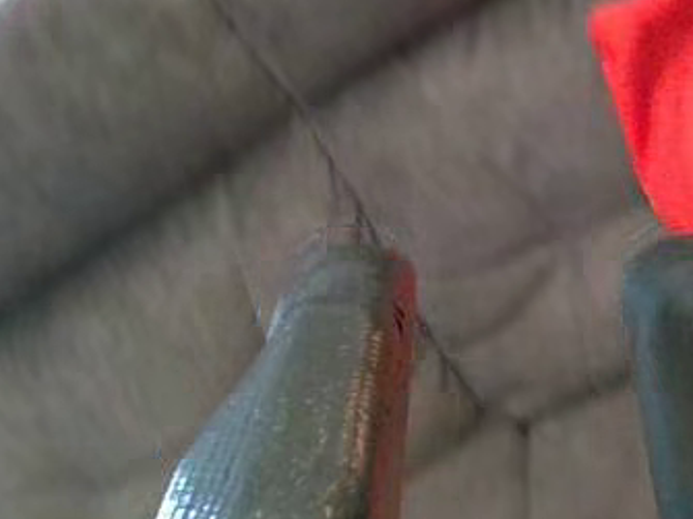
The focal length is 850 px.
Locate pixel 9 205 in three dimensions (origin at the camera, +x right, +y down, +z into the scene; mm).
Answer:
(-280, -46, 748)

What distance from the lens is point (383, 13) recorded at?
2.014ft

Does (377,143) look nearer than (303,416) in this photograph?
No

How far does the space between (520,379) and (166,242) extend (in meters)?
0.329

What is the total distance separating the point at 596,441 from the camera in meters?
0.639

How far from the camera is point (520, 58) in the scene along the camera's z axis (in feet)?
1.974

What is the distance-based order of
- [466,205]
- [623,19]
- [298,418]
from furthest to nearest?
[466,205], [623,19], [298,418]

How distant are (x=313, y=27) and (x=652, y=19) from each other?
249 mm

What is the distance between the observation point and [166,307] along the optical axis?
77.5 centimetres

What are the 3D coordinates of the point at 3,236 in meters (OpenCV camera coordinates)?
(-0.292, -0.021, 0.770)

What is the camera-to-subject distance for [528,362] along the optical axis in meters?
0.689

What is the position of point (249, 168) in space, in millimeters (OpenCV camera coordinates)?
(-80, -77, 726)

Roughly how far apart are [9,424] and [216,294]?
26.8 cm

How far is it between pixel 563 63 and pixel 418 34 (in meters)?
0.112

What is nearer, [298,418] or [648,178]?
[298,418]

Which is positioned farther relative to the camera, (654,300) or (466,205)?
(466,205)

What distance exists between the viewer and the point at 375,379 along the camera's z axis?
0.226 ft

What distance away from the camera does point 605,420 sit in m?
0.648

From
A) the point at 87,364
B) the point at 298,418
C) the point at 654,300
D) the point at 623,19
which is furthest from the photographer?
the point at 87,364

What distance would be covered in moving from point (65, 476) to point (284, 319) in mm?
850

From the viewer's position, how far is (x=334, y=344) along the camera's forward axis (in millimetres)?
71

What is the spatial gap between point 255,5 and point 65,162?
0.688ft

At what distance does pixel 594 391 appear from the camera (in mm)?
670
